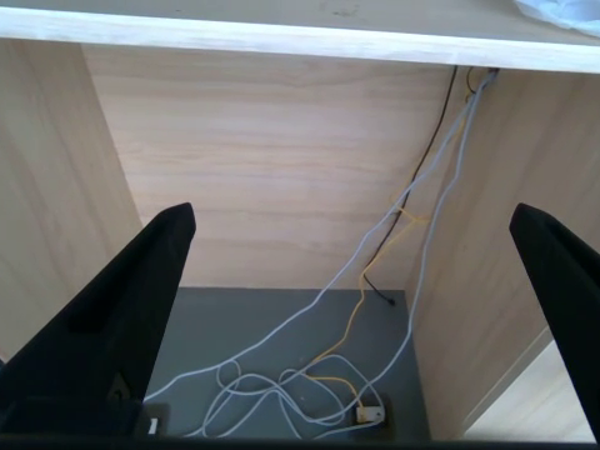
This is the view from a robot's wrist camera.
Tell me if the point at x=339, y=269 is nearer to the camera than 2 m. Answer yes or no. yes
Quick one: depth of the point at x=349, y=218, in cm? 109.4 cm
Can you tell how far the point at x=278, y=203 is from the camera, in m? 1.063 m
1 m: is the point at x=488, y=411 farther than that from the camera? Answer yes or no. no
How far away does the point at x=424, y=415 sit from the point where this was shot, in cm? 107.6 cm
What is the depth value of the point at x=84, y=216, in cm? 82.7 cm
